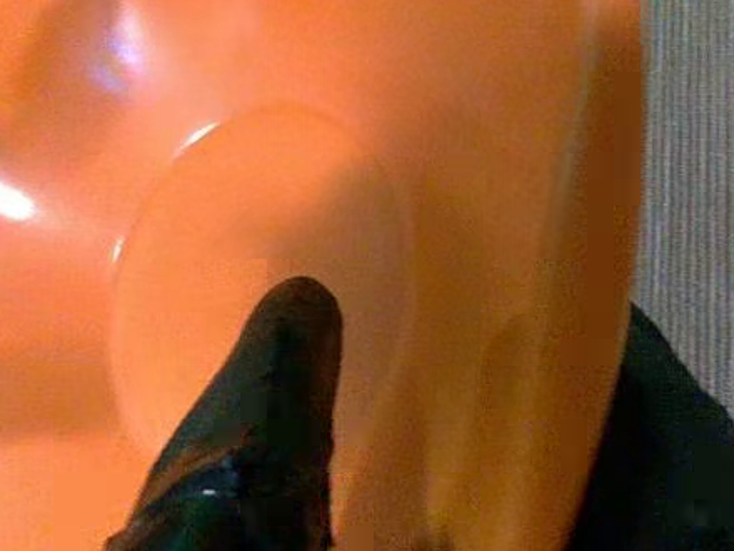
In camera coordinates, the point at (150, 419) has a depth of 0.159 m.
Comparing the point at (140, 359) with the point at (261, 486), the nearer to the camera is the point at (261, 486).
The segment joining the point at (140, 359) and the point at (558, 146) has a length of 0.128 m.
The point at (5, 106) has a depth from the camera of 0.175 m.
